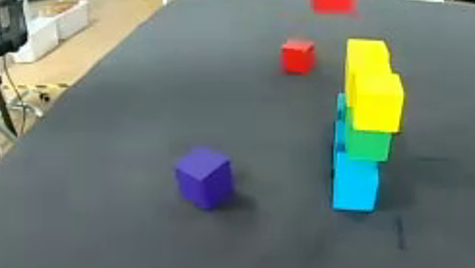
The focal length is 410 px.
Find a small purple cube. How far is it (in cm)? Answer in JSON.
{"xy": [204, 169], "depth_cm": 28.4}
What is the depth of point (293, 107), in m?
0.41
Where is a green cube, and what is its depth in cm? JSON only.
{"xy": [363, 144], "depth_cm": 27.2}
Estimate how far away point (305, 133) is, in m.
0.38
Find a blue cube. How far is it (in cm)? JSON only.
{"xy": [353, 193], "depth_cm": 28.7}
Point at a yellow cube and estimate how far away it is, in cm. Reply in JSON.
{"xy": [380, 90], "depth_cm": 25.4}
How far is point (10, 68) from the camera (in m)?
2.51
